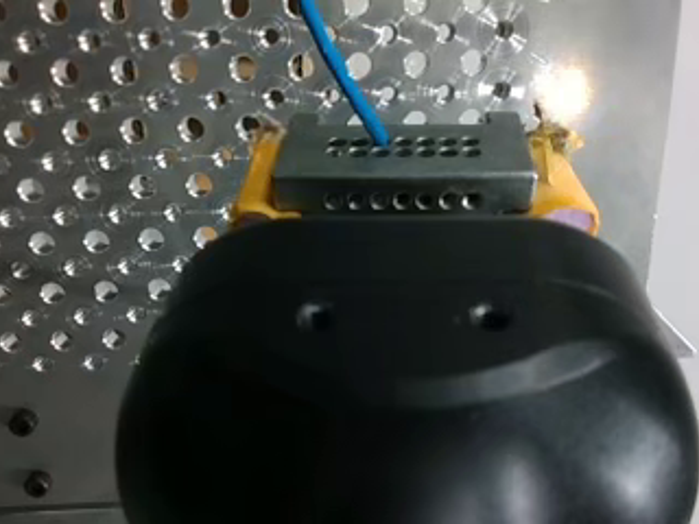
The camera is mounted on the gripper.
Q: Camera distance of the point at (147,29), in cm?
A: I'd say 22.7 cm.
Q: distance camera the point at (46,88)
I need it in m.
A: 0.233 m or so.
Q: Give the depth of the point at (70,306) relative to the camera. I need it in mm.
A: It's 260 mm away.
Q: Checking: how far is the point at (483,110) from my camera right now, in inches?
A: Somewhere near 9.3 in.
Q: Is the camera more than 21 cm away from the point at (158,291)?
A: yes
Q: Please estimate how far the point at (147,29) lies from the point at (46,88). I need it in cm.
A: Straight line: 4.1 cm.
